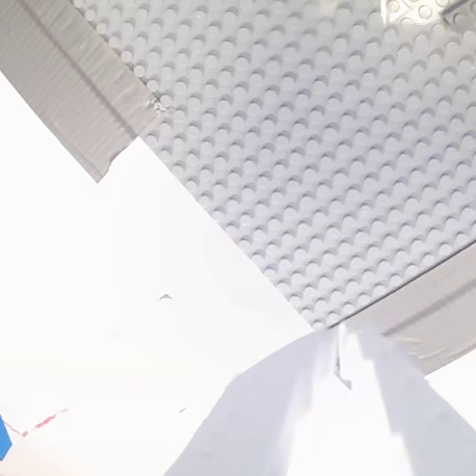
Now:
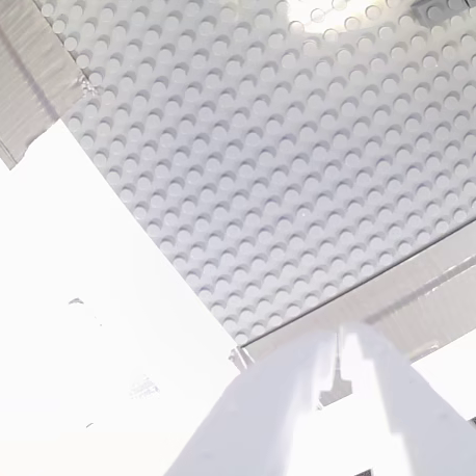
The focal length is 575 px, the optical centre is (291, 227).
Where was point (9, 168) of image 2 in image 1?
[96, 181]
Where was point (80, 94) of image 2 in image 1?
[154, 114]
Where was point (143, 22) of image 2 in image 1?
[202, 48]
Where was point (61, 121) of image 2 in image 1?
[140, 138]
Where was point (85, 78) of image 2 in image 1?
[157, 100]
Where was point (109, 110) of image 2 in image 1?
[182, 127]
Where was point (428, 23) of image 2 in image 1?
[457, 29]
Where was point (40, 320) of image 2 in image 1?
[132, 316]
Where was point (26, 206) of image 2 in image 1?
[114, 214]
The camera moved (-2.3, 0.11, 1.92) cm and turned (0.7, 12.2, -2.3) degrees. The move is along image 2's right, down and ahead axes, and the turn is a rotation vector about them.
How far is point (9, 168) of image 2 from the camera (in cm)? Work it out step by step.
Same point in image 1: (96, 181)
Lens distortion: too large to triangulate
Depth by eye: about 18.9 cm
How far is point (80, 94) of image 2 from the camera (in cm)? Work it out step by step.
Same point in image 1: (154, 114)
Lens distortion: too large to triangulate
Depth by eye: about 17.8 cm
